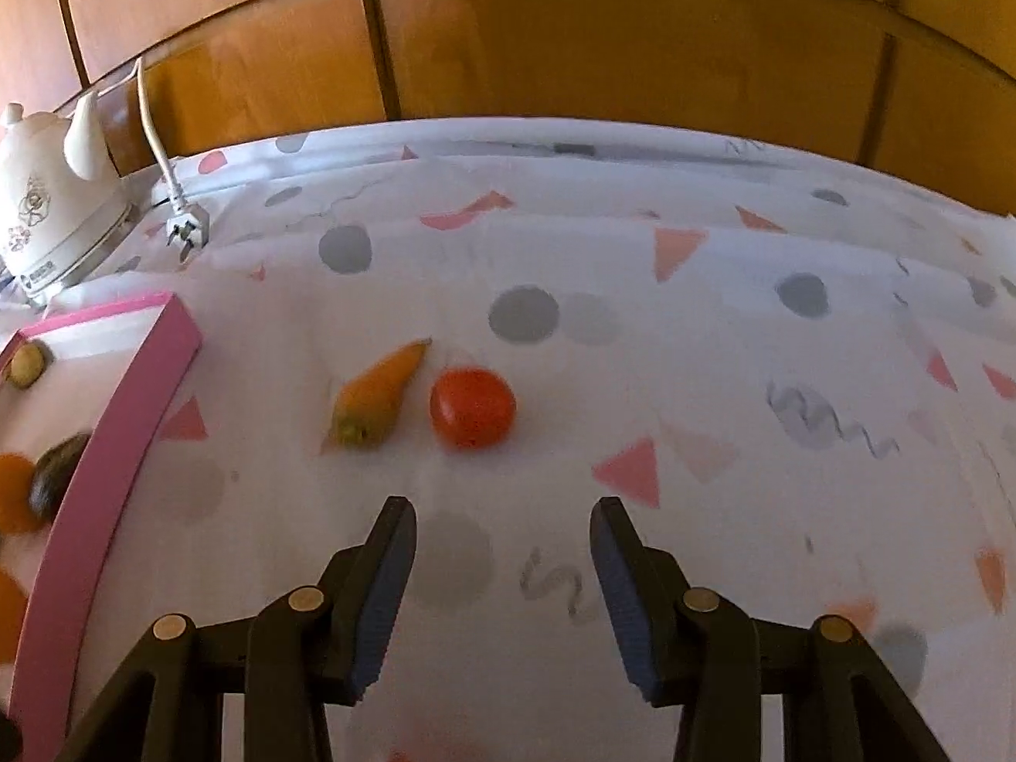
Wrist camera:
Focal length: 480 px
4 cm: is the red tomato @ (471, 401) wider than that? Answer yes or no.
no
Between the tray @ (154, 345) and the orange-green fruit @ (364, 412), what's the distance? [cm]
11.0 cm
